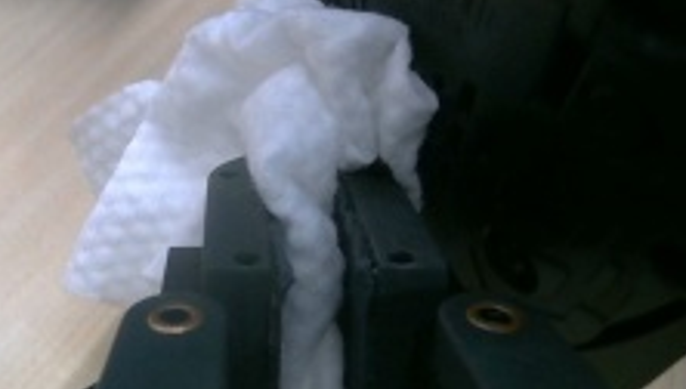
Question: depth check: the surface at [434, 297] vs the surface at [295, 66], which is farther
Answer: surface at [295, 66]

Question: Is the surface at [115, 69] located more distant from the camera compared to the surface at [434, 94]? (Y/N)
Answer: Y

Question: What's the depth to the crumpled white paper wipe seen at [273, 131] (cm)? Leave out the unit.
Answer: 9.4

Question: From where this photo was taken, how far away is the surface at [38, 146] (cm)? Leave out the unit.
Answer: 15.4

Question: Quick one: depth of the surface at [171, 230] (cm)? Leave out the unit.
Answer: 10.2

Question: Work out how far the surface at [310, 121] is from the camera's viewpoint. Measure in cm. Leave out the unit.
Answer: 9.5

